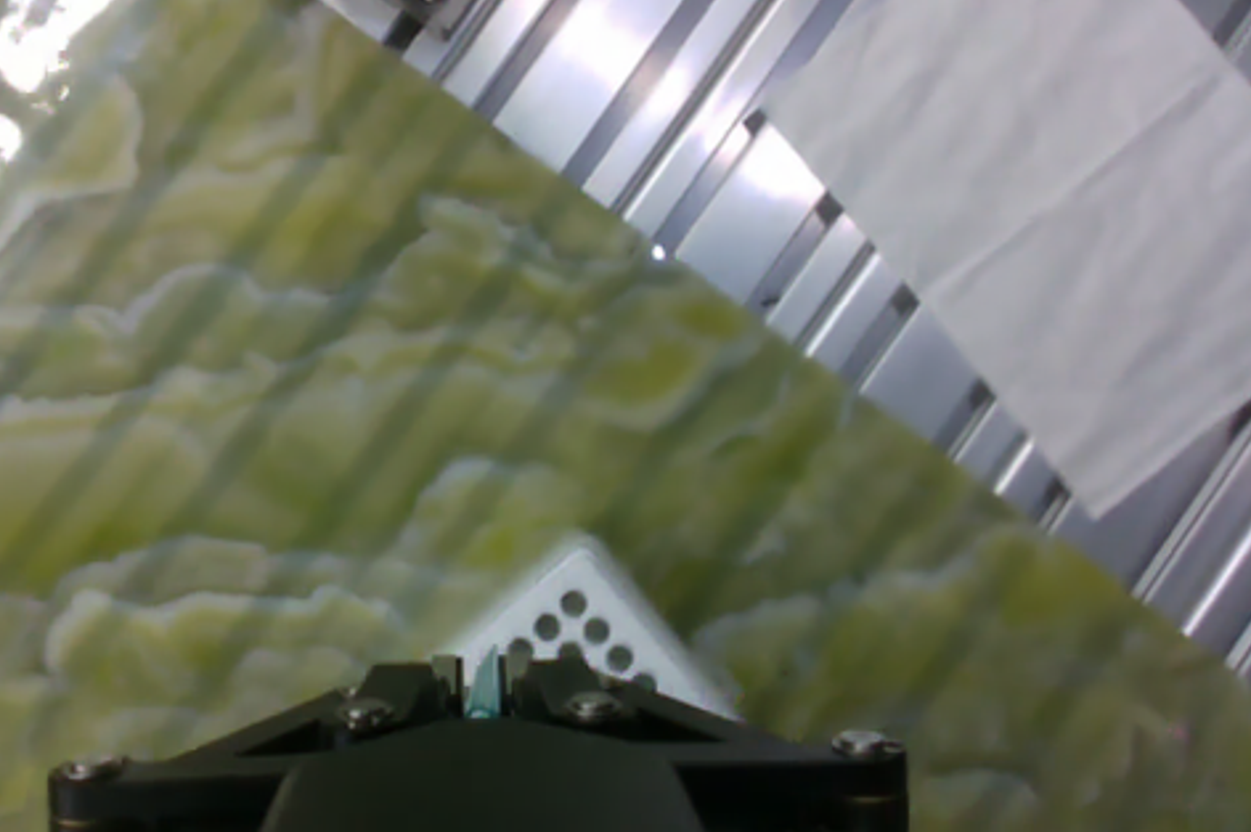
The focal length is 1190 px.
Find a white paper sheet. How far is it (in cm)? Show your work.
Location: (1027, 120)
Edges: (932, 304), (1228, 64)
Apparent span = sqrt((1228 - 932)^2 + (304 - 64)^2) = 381 px
Actual span: about 13.4 cm
Depth = focal length * actual span / apparent span = 1190 * 13.4 / 381 = 41.9 cm
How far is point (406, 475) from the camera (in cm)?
41.3
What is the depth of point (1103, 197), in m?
0.417
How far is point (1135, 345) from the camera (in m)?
0.414
